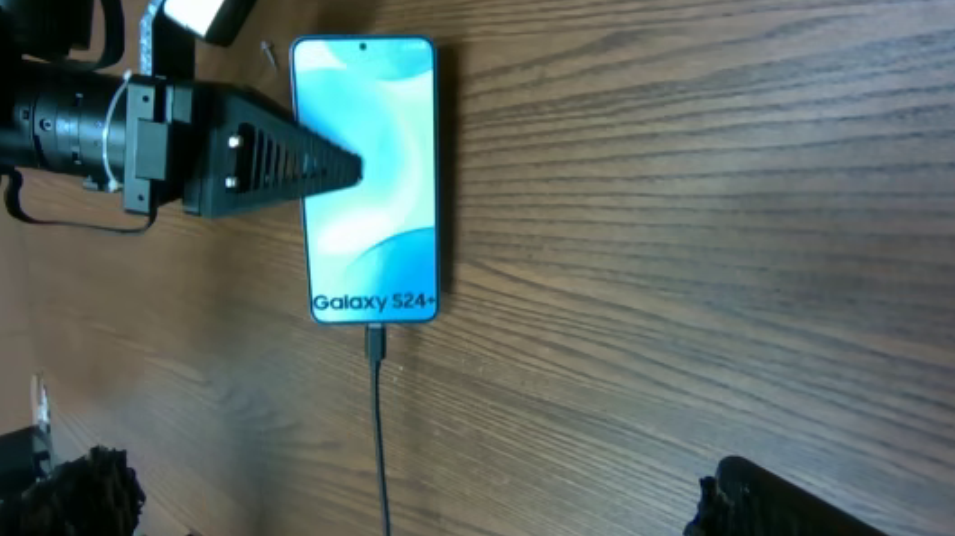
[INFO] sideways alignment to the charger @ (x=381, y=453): Left 35 millimeters
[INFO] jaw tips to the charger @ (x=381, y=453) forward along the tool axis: 253 millimeters
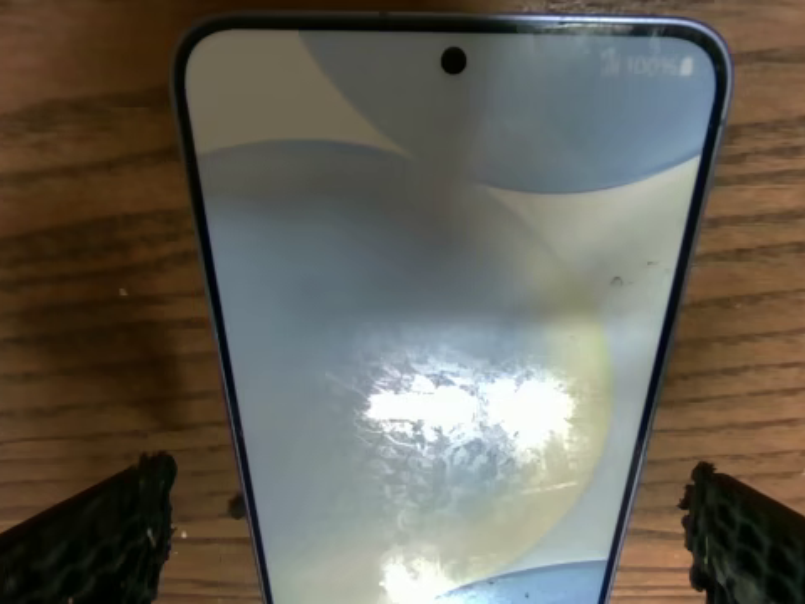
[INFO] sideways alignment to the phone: Right 3 millimeters
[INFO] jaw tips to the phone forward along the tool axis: 7 millimeters
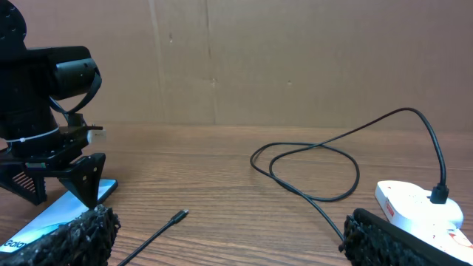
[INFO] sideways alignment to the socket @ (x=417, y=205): Right 211 millimeters
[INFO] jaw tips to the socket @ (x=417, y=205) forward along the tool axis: 144 millimeters
